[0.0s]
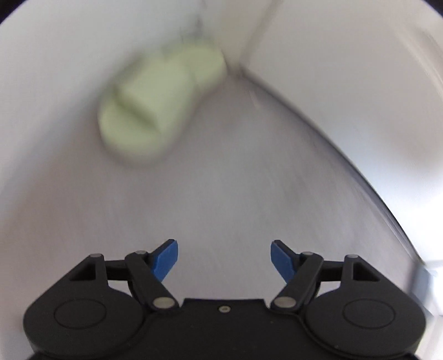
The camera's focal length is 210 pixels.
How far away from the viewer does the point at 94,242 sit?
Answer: About 9.9in from the camera.
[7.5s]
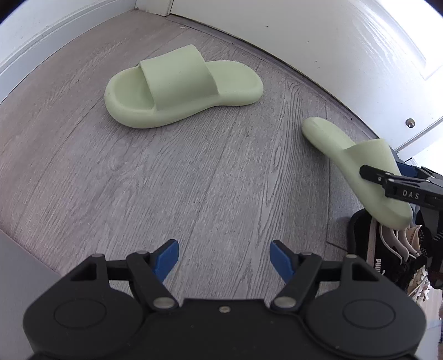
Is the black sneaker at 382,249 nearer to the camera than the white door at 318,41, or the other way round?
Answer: It looks like the black sneaker is nearer.
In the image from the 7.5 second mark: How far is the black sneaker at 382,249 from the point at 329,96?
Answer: I get 17.7in.
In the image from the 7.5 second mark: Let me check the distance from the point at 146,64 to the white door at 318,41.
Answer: 16.5in
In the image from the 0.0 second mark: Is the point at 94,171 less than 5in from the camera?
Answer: Nope.
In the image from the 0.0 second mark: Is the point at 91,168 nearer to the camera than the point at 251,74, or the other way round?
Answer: Going with the point at 91,168.
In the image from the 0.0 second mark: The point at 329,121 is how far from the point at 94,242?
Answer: 17.9in
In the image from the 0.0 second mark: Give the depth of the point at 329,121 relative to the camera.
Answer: The depth is 13.4in.
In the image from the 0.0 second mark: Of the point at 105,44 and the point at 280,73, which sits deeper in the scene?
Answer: I'd go with the point at 280,73.
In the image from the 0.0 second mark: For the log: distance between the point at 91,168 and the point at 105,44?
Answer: Best guess: 7.5in.
